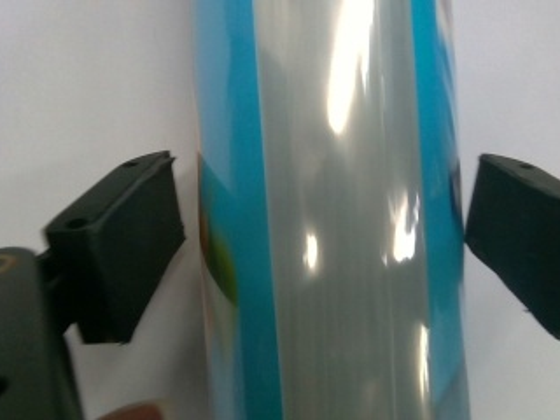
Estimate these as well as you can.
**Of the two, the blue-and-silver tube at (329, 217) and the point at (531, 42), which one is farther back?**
The point at (531, 42).

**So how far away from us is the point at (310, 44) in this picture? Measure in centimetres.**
7.0 centimetres.

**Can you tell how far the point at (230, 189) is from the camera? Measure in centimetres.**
7.5 centimetres.

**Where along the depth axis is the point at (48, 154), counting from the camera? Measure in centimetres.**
10.4 centimetres.

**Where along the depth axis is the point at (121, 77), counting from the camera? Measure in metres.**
0.108 metres.

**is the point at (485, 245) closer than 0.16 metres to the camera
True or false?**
True.

